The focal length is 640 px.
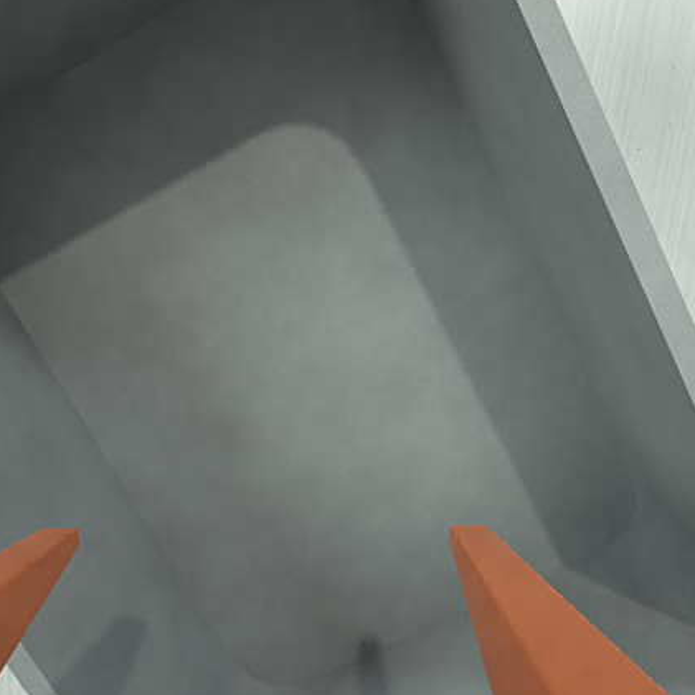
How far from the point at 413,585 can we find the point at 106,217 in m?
0.181

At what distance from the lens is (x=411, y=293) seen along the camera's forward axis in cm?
22.9

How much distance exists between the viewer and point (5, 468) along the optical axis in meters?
0.186

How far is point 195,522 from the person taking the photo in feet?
0.809

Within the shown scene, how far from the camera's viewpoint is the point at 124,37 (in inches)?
8.27

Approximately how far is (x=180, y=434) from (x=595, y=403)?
154mm

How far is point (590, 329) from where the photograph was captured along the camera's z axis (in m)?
0.199

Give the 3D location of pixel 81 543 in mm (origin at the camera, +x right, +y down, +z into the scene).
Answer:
(-86, 63, 202)

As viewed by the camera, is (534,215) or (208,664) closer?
(534,215)

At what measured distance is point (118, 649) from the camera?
19.5 centimetres

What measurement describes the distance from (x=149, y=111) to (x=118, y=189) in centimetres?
2.9

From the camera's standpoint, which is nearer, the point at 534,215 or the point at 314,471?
the point at 534,215

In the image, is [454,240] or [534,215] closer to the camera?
[534,215]

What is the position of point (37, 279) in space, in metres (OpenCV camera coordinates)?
(-0.112, -0.025, 0.227)

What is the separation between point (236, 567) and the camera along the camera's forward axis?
251mm

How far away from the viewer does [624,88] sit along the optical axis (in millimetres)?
218

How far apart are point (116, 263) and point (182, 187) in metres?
0.036

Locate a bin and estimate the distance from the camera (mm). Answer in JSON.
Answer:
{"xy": [286, 332], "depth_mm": 231}
